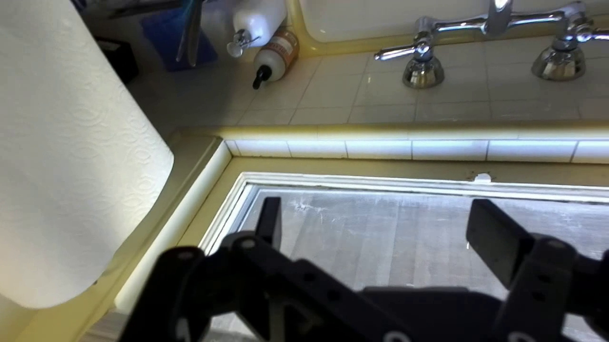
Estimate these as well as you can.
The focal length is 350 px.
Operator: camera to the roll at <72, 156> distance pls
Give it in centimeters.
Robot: ~33.5 centimeters
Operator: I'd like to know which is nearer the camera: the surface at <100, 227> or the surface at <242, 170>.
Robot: The surface at <100, 227>
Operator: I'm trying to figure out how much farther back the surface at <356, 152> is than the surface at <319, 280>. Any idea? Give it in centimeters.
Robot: ~50.9 centimeters
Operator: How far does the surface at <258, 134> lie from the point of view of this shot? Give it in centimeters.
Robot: ~64.0 centimeters
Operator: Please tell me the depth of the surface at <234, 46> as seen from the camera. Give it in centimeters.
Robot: ~61.1 centimeters
